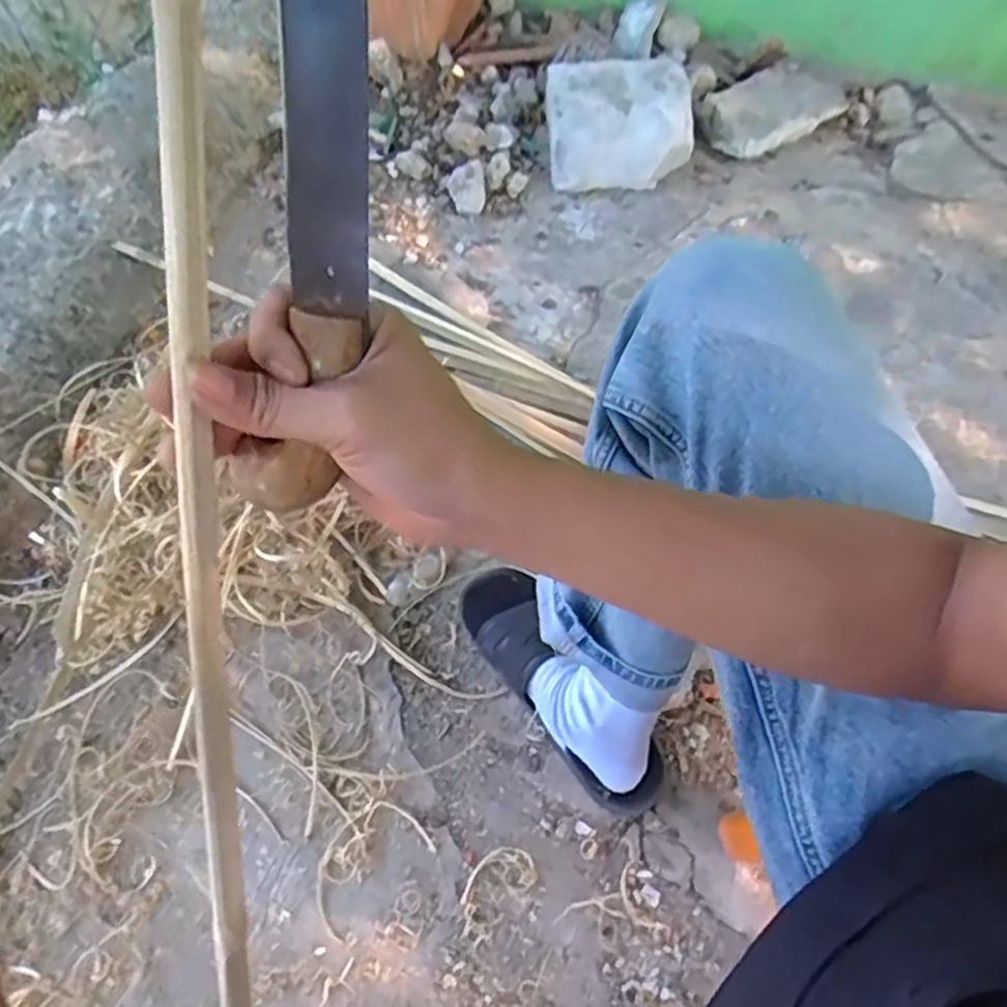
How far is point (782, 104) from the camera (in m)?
1.281
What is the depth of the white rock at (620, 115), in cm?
125.7
